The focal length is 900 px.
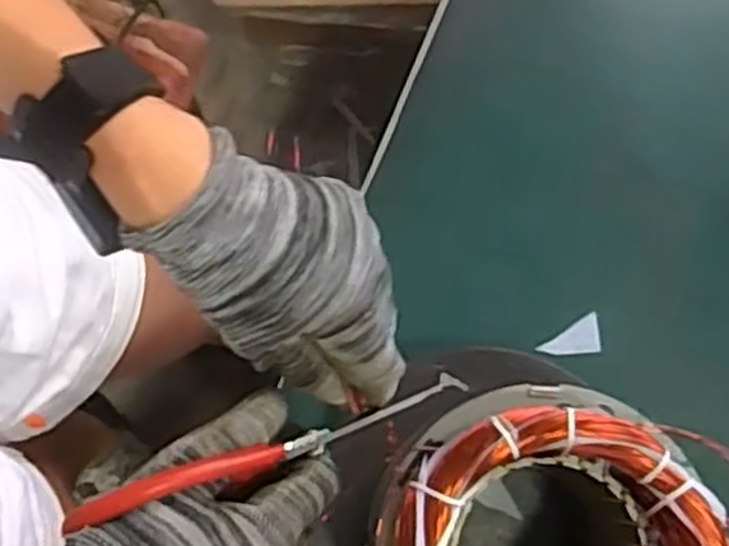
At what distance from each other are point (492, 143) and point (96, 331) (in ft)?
0.948

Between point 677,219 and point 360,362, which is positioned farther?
point 677,219

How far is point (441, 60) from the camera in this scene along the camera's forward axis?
1.922 ft

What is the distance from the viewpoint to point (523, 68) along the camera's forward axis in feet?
1.923

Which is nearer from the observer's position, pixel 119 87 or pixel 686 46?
pixel 119 87

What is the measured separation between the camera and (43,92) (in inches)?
12.36

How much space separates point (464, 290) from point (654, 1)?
241mm

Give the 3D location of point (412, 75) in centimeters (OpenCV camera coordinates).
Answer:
(3.2, -13.0, 58.8)

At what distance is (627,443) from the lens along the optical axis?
0.371 meters

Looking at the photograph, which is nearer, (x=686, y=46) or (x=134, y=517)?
(x=134, y=517)

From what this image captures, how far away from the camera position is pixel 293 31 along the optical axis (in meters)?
1.355

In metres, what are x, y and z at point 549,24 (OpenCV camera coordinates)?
(0.123, -0.165, 0.591)

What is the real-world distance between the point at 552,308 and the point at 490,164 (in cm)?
10.0

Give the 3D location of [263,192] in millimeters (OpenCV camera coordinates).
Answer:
(-39, -31, 341)

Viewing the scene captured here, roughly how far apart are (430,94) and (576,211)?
0.398 feet

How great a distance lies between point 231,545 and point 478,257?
268 mm

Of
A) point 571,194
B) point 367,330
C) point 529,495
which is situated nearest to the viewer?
point 367,330

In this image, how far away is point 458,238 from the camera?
56.2 centimetres

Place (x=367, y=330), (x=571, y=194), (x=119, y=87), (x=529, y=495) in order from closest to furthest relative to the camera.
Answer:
(x=119, y=87) < (x=367, y=330) < (x=529, y=495) < (x=571, y=194)

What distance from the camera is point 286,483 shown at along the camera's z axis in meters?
0.376

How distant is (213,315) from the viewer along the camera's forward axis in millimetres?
343

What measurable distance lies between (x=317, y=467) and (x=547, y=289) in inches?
8.94

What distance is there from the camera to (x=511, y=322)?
0.545 m
